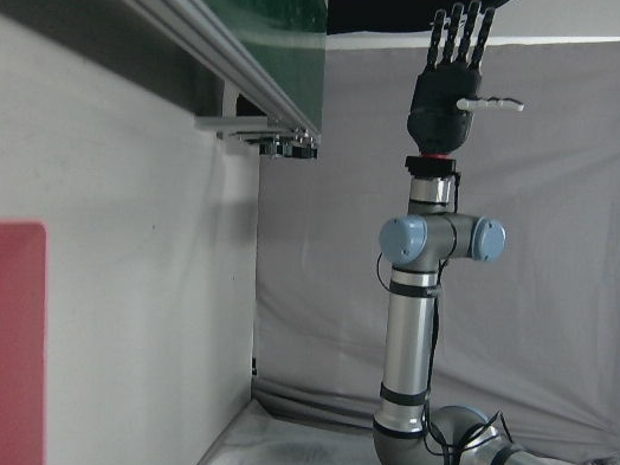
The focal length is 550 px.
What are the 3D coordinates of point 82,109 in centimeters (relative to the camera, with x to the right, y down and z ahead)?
(-26.1, -14.1, 63.4)

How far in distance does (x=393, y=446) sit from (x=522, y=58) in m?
0.957

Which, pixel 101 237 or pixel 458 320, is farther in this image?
pixel 458 320

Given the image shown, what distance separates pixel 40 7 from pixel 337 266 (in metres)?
0.971

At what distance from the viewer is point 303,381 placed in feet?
4.778

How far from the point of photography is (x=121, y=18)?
712 millimetres

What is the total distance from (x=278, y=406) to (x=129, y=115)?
0.952 m

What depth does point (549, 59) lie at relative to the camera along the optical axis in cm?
130.8

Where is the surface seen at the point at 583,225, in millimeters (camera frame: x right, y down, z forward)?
(652, -17, 1294)

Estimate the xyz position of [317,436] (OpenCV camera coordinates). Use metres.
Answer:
(0.019, 0.502, 1.328)

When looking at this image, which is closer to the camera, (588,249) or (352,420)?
(588,249)

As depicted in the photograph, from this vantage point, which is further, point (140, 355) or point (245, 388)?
point (245, 388)

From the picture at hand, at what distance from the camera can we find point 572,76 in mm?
1298

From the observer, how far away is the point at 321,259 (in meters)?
1.416

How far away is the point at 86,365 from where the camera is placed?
665 mm

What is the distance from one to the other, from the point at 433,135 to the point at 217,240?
475mm

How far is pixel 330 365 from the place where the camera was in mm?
1434

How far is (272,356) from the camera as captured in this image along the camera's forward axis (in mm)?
1471

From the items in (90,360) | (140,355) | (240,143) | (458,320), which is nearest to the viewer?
(90,360)

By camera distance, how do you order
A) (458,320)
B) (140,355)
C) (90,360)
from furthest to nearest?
(458,320), (140,355), (90,360)

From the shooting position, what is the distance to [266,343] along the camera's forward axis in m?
1.471

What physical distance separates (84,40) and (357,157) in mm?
850

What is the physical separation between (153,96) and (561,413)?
1175 millimetres
